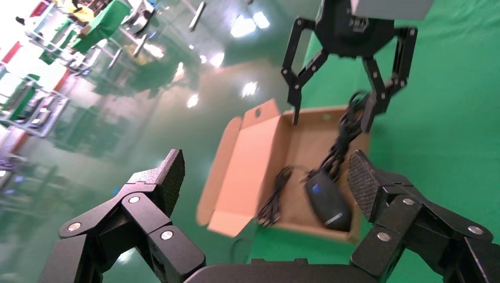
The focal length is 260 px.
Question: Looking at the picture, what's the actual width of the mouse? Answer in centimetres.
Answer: 5.5

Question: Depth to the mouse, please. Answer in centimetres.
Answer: 42.5

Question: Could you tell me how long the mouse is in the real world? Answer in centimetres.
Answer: 10.2

